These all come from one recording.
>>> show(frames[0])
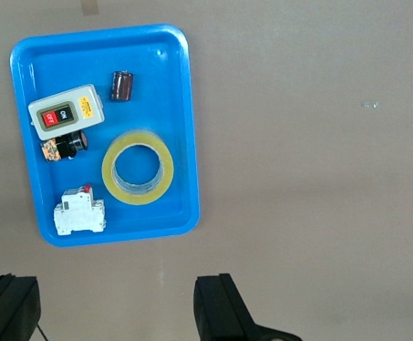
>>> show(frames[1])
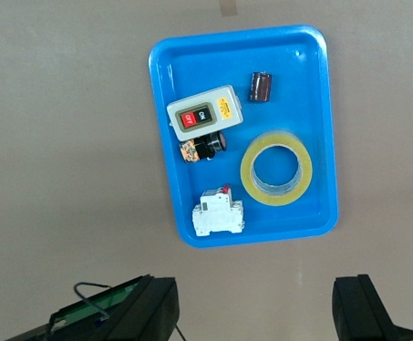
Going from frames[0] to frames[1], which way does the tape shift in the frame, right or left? right
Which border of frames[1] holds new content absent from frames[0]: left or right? left
